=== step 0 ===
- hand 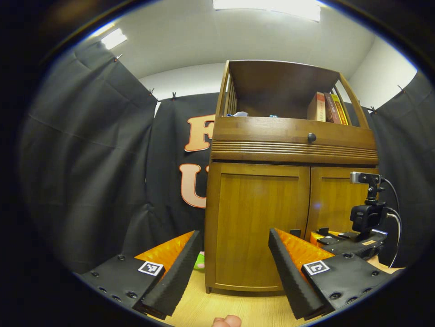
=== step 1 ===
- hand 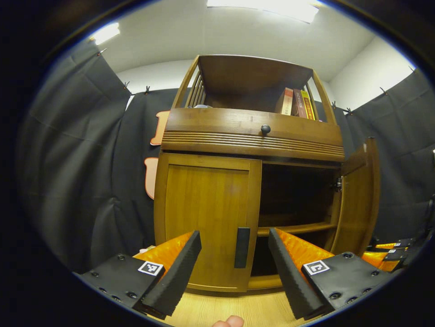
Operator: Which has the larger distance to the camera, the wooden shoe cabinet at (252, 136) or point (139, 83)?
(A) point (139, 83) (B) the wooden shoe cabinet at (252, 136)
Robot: (A) point (139, 83)
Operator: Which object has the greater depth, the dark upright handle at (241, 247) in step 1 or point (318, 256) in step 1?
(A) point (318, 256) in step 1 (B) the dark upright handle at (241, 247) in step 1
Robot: (B) the dark upright handle at (241, 247) in step 1
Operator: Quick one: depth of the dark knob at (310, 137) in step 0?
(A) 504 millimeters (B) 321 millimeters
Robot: (B) 321 millimeters
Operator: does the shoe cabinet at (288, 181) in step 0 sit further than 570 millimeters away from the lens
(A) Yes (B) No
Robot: (B) No
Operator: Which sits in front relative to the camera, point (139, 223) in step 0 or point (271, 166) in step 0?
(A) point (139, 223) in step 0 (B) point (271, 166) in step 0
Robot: (B) point (271, 166) in step 0
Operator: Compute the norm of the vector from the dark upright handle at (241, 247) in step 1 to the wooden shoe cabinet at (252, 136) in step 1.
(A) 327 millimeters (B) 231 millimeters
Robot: (A) 327 millimeters
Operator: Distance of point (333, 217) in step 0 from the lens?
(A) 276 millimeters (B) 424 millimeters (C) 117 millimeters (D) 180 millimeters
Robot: (A) 276 millimeters
